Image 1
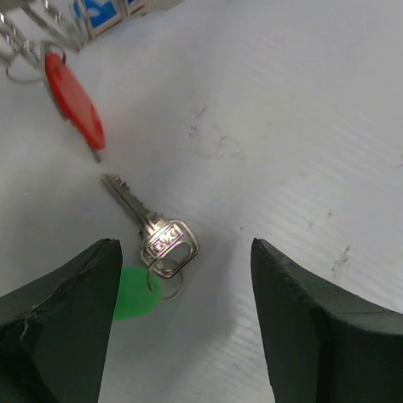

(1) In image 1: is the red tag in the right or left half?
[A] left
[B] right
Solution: [A] left
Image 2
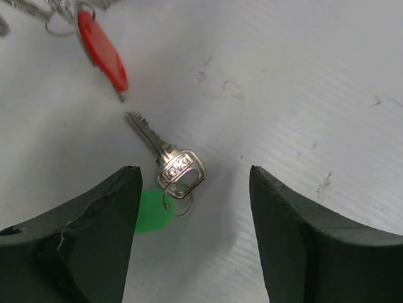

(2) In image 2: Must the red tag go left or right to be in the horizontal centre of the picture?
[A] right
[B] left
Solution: [A] right
